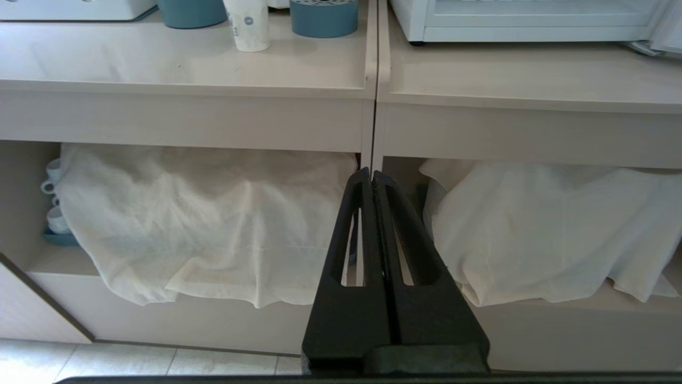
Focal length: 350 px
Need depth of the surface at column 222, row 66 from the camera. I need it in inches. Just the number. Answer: 19.6
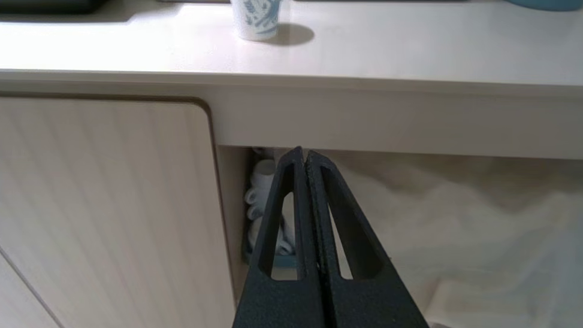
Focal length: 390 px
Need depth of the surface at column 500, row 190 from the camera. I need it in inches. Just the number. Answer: 28.4
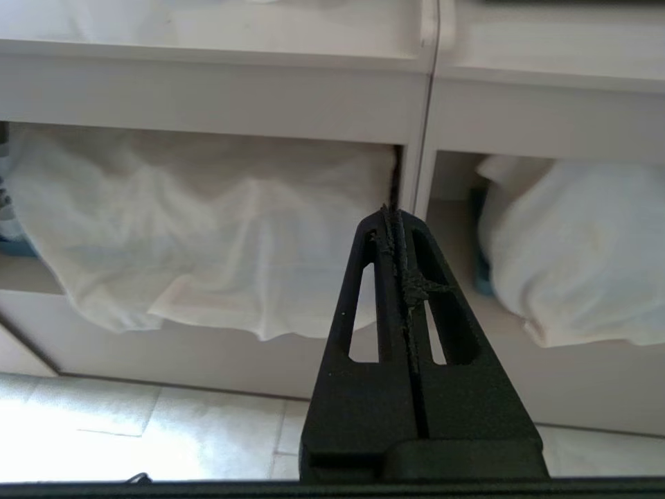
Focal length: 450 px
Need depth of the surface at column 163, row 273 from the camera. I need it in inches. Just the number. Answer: 34.1
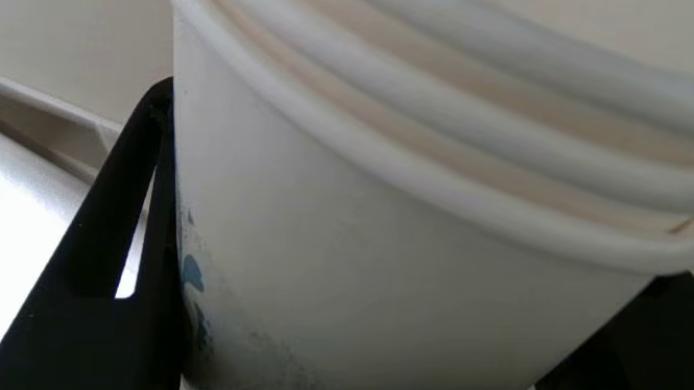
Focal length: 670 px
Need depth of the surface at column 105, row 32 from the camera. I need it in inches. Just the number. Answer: 17.2
